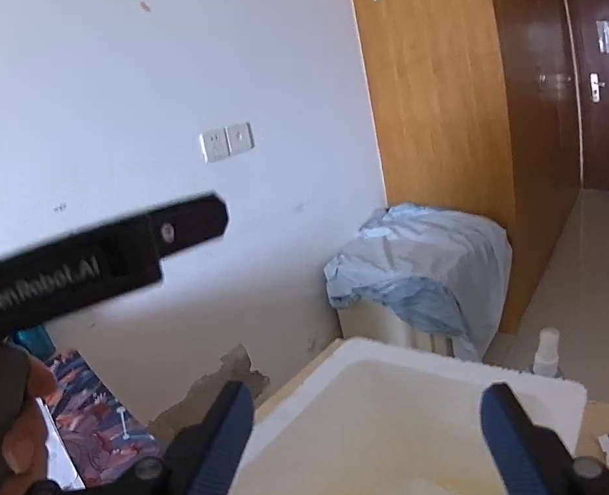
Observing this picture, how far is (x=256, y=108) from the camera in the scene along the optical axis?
1231mm

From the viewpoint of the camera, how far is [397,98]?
5.084 ft

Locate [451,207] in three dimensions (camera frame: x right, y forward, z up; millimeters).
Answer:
(603, 1585, 173)

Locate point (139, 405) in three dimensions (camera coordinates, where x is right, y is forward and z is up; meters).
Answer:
(-0.482, 1.007, -0.428)

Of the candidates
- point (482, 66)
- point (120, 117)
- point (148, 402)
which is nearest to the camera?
point (120, 117)

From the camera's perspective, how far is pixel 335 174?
152.4 cm

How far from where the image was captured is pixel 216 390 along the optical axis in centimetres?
120.2

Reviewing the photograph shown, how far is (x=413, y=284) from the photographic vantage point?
1233mm

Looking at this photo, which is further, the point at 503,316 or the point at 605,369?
the point at 503,316

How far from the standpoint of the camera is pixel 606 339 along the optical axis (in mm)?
1328

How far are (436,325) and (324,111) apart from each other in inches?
34.21

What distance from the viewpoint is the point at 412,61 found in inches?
56.38

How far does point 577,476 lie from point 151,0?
1240 millimetres

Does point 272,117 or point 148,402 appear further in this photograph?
point 272,117

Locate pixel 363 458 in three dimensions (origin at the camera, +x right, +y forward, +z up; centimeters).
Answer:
(4.1, 27.6, -16.1)

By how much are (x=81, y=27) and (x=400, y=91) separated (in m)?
1.204

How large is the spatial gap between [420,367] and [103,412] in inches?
20.46

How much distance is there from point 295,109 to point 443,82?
57.4 cm

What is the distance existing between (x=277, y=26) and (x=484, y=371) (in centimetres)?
133.8

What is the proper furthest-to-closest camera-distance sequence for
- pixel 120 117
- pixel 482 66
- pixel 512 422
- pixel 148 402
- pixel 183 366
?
pixel 482 66 > pixel 183 366 > pixel 148 402 > pixel 120 117 > pixel 512 422

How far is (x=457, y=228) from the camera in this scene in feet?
4.691

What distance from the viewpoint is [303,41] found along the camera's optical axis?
132.9 centimetres

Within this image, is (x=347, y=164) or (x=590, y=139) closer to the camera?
(x=347, y=164)
